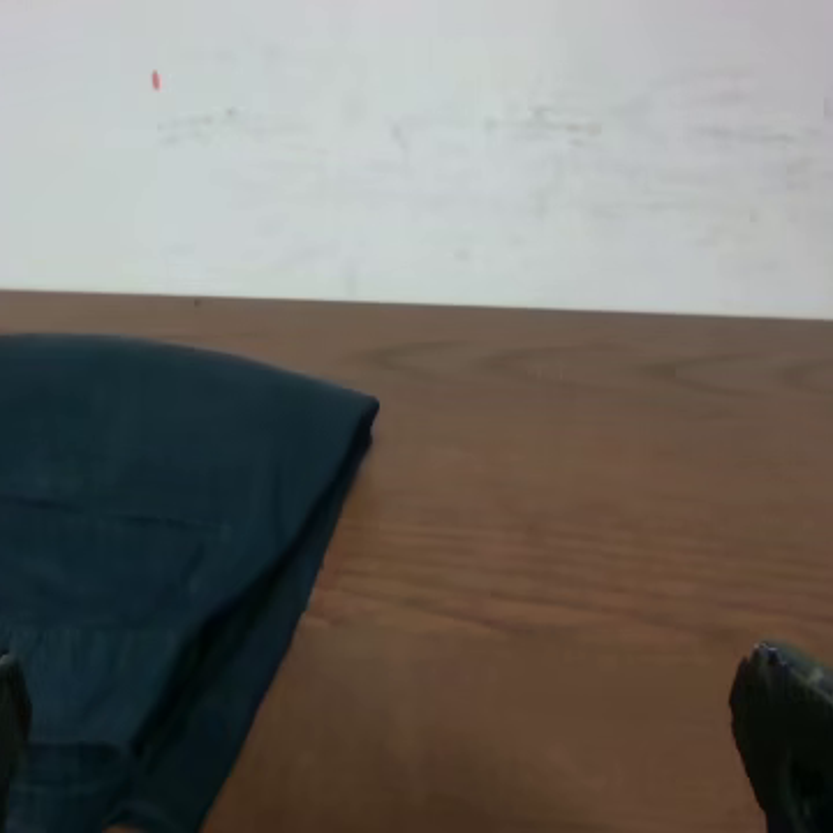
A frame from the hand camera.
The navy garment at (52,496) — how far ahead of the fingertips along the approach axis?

The along-axis distance from the fingertips to the navy garment works out to 7.9 inches.

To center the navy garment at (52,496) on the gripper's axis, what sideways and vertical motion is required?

To line the gripper up with the navy garment at (52,496) in its own frame, it should move 5.6 inches to the left and 3.8 inches down.

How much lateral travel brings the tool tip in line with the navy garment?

Laterally, the navy garment lies away from the gripper tips by 5.6 inches to the left.

